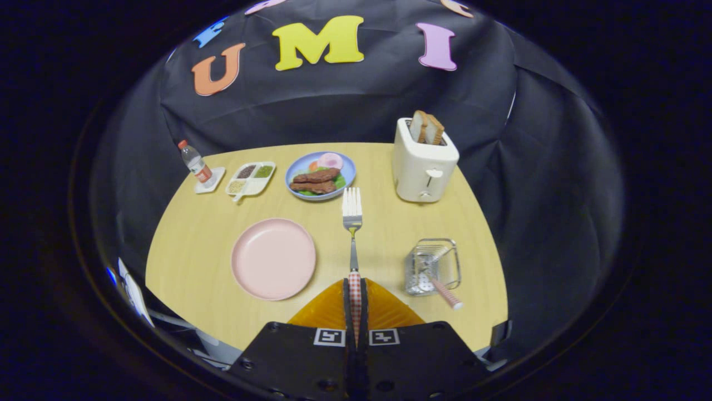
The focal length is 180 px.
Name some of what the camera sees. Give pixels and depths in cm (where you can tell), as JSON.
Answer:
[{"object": "pink-handled spoon", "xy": [445, 292], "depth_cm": 19.1}, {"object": "fork", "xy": [352, 222], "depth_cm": 18.1}, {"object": "wooden table", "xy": [188, 251]}]

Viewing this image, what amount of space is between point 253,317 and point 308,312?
0.975 feet

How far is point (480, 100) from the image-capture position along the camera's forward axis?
0.524m

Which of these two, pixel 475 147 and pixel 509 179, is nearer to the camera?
pixel 509 179

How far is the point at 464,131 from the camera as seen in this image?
0.679 metres

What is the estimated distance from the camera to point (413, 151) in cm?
33.8

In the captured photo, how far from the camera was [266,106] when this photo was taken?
1.854 feet

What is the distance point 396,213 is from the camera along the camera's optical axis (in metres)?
0.431

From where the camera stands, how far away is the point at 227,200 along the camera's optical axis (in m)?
0.447

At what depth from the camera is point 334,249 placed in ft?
1.190

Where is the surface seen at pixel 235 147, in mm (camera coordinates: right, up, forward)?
(-634, 324, 692)

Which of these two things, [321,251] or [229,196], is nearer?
[321,251]

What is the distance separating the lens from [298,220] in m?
0.414

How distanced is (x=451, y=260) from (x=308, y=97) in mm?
777

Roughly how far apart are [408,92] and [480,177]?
0.670m

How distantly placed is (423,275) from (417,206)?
0.210 m

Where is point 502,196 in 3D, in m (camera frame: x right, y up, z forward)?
(0.727, 0.042, 0.709)
